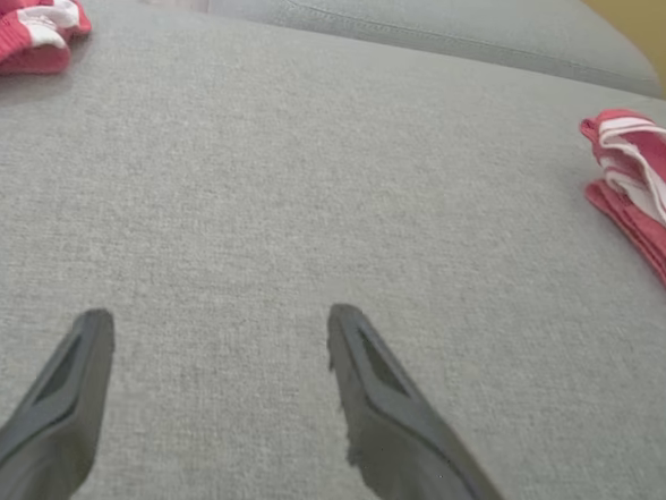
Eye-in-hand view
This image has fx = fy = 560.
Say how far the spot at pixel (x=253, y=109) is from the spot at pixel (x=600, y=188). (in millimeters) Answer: The real-world distance between the spot at pixel (x=253, y=109) and the spot at pixel (x=600, y=188) is approximately 185 millimeters.
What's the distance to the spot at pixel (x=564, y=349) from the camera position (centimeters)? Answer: The spot at pixel (x=564, y=349) sits 23.5 centimeters from the camera.
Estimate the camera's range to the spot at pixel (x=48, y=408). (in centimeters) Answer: In camera coordinates, the spot at pixel (x=48, y=408) has a depth of 7.2 centimeters.
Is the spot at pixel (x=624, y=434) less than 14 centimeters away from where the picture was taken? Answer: No
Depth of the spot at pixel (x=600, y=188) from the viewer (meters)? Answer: The distance between the lens and the spot at pixel (x=600, y=188) is 0.317 meters.
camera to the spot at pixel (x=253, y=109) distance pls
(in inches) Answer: The spot at pixel (x=253, y=109) appears at a camera distance of 11.8 inches.
